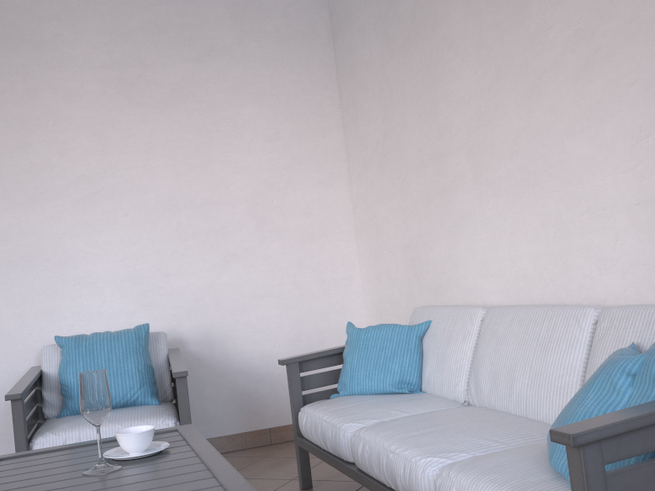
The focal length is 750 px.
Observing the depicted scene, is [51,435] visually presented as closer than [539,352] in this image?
No

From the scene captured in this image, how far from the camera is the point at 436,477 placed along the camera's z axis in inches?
82.2

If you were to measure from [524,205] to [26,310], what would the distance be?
2.71m

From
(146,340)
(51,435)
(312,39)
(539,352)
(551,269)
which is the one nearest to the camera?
(539,352)

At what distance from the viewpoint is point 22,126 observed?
412cm

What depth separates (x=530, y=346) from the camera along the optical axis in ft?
8.41

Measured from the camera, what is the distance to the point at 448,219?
3.55 meters

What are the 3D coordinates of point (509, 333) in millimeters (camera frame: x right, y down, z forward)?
(656, 316, 2713)

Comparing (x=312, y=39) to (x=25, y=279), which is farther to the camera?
(x=312, y=39)

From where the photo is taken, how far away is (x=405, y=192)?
3.97 metres

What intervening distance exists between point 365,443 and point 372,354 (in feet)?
2.51

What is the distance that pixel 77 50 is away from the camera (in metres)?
4.25

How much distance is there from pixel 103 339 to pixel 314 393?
1.15 meters

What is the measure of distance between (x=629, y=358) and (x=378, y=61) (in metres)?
2.75

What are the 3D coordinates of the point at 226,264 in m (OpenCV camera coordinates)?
(-0.60, 0.11, 4.43)

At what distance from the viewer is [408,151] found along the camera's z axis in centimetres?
389

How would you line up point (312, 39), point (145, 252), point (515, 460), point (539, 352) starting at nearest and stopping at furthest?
1. point (515, 460)
2. point (539, 352)
3. point (145, 252)
4. point (312, 39)

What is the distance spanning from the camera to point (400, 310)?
417 centimetres

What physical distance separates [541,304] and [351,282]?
2.11 meters

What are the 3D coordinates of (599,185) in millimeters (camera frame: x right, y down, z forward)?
(916, -202, 2544)

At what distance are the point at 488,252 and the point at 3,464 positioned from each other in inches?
81.1

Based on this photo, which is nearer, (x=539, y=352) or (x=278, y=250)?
(x=539, y=352)

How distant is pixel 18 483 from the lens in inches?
81.4
